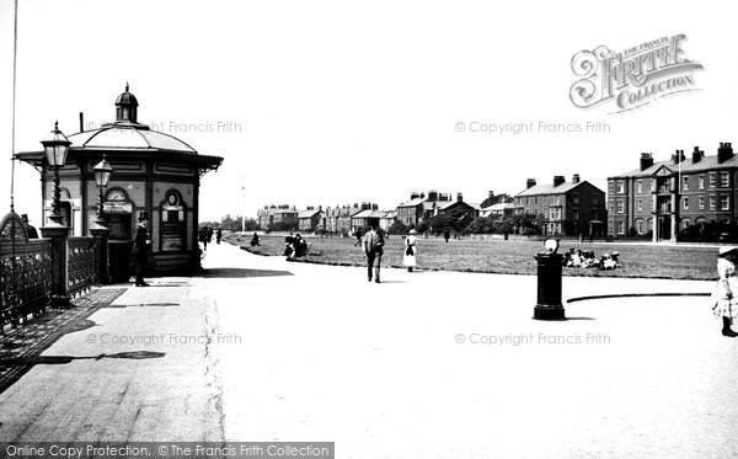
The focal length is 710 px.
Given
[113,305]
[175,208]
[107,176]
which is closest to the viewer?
[113,305]

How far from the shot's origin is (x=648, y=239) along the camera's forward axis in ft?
247

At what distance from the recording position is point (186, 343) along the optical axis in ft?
29.2

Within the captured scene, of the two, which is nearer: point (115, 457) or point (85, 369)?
point (115, 457)

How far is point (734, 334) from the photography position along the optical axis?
10.0 meters

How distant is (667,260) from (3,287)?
31.7 m

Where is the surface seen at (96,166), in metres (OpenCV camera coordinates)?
(-7.34, -1.69, 19.27)

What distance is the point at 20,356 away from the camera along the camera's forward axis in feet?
26.2

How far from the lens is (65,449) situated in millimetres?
4484

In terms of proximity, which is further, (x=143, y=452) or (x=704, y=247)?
(x=704, y=247)

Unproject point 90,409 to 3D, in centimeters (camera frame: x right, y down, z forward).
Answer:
(-216, 139, 553)

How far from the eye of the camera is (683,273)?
2464 centimetres

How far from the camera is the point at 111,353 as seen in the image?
8.20m

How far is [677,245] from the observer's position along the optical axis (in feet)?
195

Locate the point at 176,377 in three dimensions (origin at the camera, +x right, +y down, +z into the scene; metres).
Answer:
(-1.83, 1.41, 6.80)

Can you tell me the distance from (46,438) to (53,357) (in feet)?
11.5

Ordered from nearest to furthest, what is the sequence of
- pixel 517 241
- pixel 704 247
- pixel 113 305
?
pixel 113 305 → pixel 704 247 → pixel 517 241

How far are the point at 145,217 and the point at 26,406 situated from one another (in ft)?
52.6

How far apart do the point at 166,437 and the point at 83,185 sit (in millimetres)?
18730

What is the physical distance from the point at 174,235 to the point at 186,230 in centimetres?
55

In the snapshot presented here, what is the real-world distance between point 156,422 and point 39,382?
209 cm

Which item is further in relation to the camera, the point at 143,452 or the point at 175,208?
the point at 175,208

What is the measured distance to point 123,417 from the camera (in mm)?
5273
